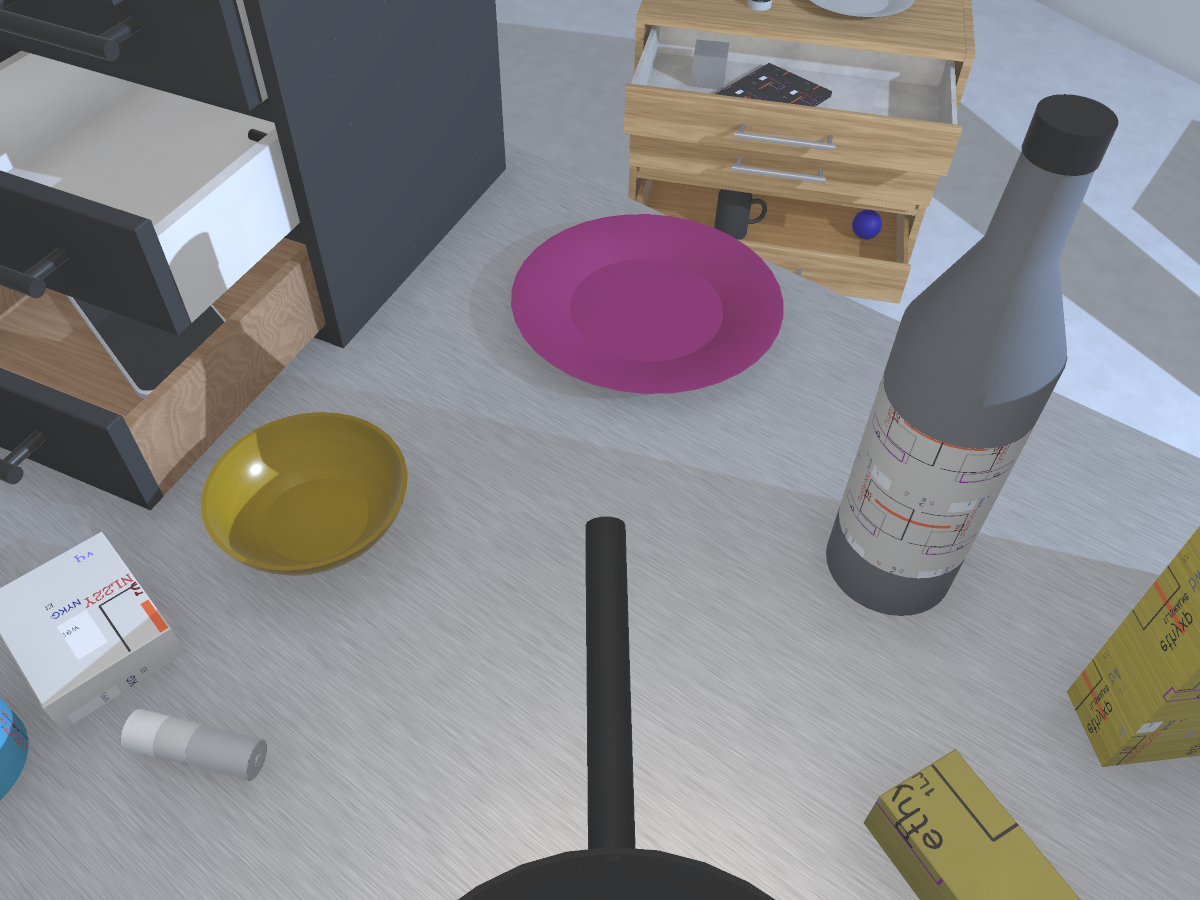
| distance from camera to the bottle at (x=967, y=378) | 43.9 centimeters. |
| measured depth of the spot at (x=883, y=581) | 55.9 centimeters. |
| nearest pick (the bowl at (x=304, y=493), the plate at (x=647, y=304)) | The bowl. |
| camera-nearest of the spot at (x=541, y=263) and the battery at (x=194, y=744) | The battery at (x=194, y=744). |
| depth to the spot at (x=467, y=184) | 81.4 centimeters. |
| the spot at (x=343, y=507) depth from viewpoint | 62.0 centimeters. |
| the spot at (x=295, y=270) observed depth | 66.5 centimeters. |
